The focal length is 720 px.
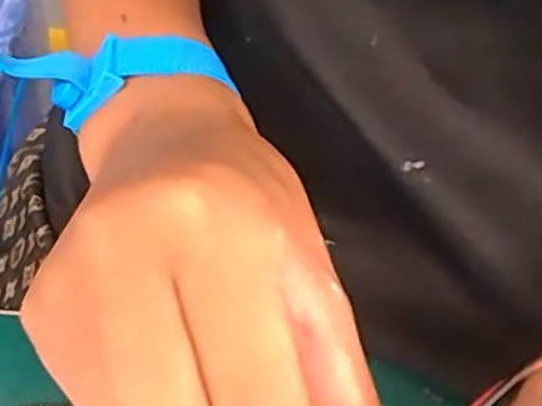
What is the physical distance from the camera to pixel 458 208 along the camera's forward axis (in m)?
0.265

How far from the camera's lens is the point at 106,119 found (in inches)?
9.07

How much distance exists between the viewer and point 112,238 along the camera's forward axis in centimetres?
15.0

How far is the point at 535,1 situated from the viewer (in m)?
0.234

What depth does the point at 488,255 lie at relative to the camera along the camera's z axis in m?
0.265

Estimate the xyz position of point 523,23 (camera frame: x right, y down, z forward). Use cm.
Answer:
(7.6, -5.7, 24.1)

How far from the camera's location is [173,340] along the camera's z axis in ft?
0.469

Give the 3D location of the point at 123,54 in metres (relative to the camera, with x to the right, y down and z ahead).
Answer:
(-0.049, -0.050, 0.234)

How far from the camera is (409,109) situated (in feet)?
0.874

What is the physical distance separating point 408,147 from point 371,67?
3.2 cm

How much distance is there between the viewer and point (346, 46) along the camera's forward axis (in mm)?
268

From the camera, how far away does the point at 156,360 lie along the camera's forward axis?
0.142 m

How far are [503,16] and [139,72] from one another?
0.382 feet

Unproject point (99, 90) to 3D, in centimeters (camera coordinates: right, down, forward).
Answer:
(-5.7, -3.7, 23.1)

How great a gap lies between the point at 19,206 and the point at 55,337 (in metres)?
0.251
